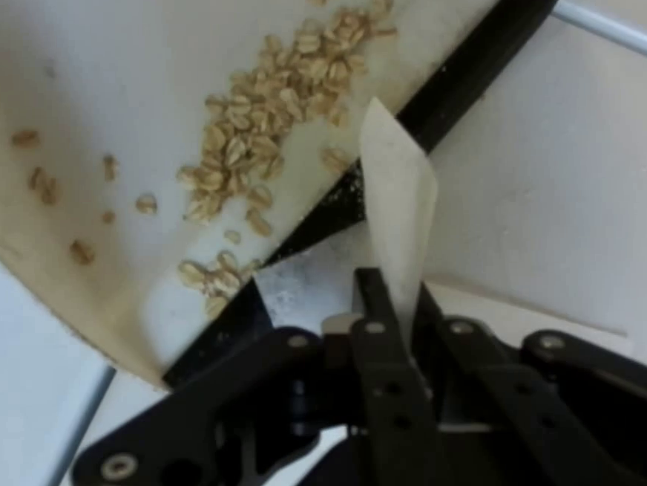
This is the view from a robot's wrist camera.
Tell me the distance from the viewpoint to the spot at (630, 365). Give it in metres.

approx. 0.117 metres

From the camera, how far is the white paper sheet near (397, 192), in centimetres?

approx. 16.2 centimetres

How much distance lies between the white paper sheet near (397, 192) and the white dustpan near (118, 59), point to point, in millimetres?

approx. 108 millimetres

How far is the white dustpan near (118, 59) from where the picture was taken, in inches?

approx. 7.3 inches

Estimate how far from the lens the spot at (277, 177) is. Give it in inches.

approx. 7.1 inches

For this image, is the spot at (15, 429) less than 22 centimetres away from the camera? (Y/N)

Y

